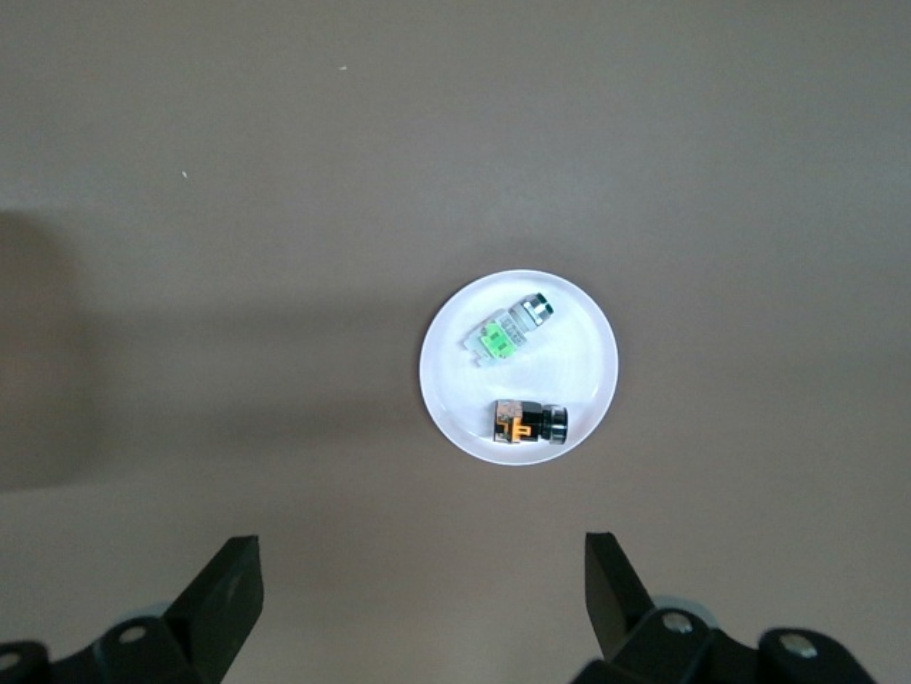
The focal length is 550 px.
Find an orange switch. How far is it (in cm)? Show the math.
Position in the image: (528, 422)
Edge pixels: (495, 421), (567, 424)
Span in pixels = sqrt((567 - 495)^2 + (424 - 421)^2) = 72 px
Real span: about 6.5 cm
Distance = focal length * real span / span in pixels = 550 * 6.5 / 72 = 49.7 cm
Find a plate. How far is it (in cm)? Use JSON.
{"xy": [577, 358], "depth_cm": 52.1}
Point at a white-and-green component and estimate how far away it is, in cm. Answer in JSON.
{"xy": [500, 341], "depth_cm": 48.9}
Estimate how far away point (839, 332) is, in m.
0.533
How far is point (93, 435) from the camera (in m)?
0.514
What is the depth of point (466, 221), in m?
0.499
